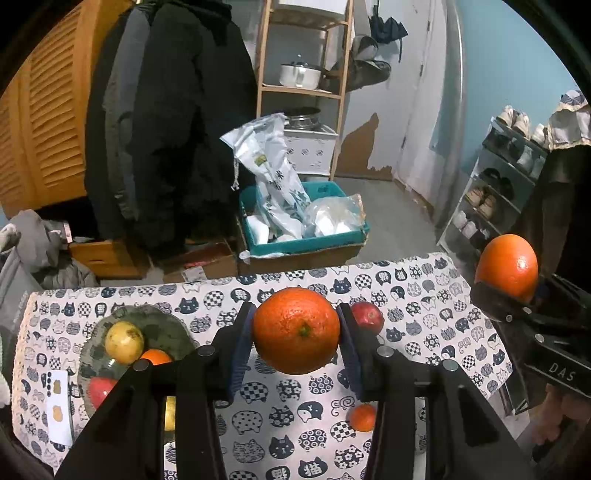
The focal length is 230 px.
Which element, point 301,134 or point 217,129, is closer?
point 217,129

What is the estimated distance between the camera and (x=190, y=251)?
0.80 meters

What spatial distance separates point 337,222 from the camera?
64.4 cm

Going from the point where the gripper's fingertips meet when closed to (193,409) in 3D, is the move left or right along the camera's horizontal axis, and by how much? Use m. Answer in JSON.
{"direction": "left", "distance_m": 0.027}

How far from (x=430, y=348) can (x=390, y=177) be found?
1.82m

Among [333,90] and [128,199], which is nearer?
[128,199]

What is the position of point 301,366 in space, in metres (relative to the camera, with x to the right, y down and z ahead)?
(0.003, 0.051, 0.090)

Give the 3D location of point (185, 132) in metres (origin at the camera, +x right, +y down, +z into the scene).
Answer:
(-0.255, -0.275, 0.441)

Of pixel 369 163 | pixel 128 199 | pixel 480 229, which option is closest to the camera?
pixel 128 199

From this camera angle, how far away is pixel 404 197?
1.67 m

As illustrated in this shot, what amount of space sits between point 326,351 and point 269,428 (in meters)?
0.25

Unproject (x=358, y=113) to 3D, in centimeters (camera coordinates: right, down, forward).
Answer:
(47.1, -99.4, 140.7)

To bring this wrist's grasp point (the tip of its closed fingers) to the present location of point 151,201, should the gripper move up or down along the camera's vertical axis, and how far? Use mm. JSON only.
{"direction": "up", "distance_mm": 153}

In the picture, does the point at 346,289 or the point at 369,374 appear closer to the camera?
the point at 369,374

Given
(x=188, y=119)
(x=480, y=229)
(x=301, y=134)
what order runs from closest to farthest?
1. (x=188, y=119)
2. (x=301, y=134)
3. (x=480, y=229)

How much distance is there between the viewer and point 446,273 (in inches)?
19.43

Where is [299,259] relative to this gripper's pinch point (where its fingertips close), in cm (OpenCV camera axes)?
(1.5, -0.7, 48.1)

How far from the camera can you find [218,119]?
0.48m

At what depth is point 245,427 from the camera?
0.23 metres

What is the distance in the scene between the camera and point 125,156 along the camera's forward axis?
403 mm

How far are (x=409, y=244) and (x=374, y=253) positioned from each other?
28.8 cm

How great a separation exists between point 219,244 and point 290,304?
2.529 ft

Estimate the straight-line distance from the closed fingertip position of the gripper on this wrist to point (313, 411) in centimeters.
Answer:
25.1

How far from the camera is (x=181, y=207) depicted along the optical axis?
60.4 cm

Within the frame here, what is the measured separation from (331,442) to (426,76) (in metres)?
2.12

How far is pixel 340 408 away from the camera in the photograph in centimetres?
27.9

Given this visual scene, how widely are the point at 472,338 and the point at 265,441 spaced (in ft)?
1.54
